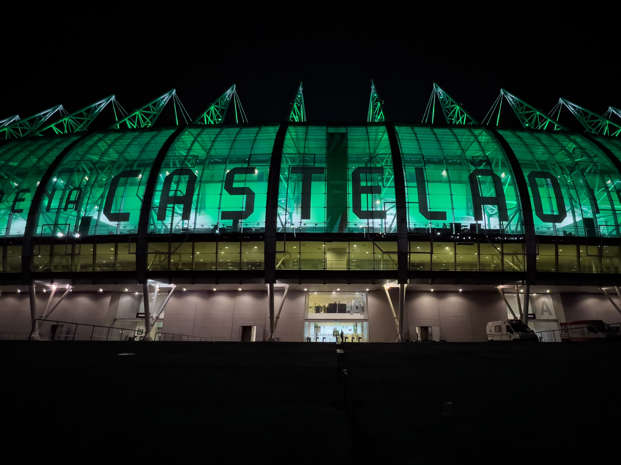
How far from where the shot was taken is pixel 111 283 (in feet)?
135

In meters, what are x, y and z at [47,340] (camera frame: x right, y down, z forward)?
(-17.47, 7.18, 35.62)

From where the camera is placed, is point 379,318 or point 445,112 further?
point 445,112

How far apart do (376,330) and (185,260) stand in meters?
16.5

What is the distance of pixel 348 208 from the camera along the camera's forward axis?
39.8 meters

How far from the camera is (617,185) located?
134 ft

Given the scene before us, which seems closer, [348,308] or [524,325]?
[524,325]

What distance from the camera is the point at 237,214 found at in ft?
132

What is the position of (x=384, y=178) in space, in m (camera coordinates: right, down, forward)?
(5.85, -4.33, 40.67)

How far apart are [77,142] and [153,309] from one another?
16.3 m

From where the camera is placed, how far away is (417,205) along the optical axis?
1563 inches

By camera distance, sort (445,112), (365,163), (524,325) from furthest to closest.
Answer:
(445,112) > (365,163) > (524,325)

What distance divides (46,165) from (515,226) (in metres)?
39.3

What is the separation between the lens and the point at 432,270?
128 ft

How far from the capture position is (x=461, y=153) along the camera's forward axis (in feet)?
139

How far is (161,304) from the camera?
44834 millimetres

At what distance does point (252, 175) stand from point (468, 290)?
2062 cm

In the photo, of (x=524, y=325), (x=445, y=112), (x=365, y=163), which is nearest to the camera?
(x=524, y=325)

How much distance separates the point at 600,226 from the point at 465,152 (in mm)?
12040

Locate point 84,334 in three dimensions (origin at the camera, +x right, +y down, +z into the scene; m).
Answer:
(-18.68, 8.41, 44.08)

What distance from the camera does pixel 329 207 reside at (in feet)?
131

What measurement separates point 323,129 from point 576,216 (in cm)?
2165

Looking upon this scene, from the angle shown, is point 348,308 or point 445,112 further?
point 445,112
